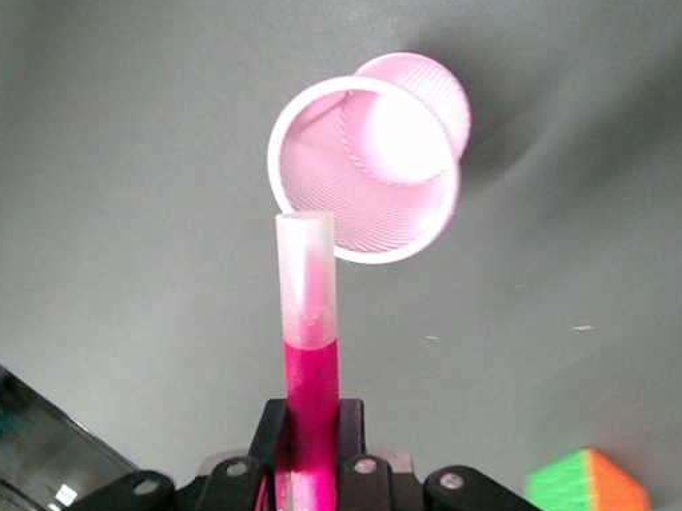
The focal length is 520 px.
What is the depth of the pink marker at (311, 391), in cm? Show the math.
True size ~ 1.4 cm
Edge pixels: (287, 392), (337, 390)
Size in the image = sqrt((337 - 287)**2 + (392 - 390)**2) = 50 px
Depth = focal length * true size / size in the image = 520 * 1.4 / 50 = 14.6 cm
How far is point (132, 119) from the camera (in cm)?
37.4
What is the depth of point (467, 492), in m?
0.106
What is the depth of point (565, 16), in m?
0.266
